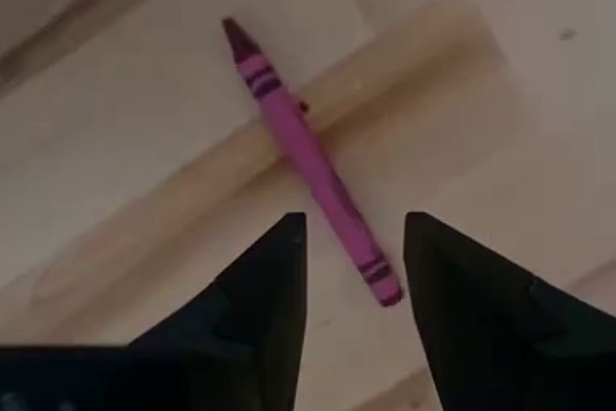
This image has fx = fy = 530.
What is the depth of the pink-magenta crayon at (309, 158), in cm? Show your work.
Real size: about 9.2 cm
Edges: (228, 20), (394, 303)
Size in pixels = sqrt((394 - 228)^2 + (303 - 20)^2) = 328 px
Distance from the camera = focal length * real size / size in pixels = 530 * 9.2 / 328 = 14.9 cm
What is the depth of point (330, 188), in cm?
14.5
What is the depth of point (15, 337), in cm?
16.2
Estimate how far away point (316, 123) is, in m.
0.146
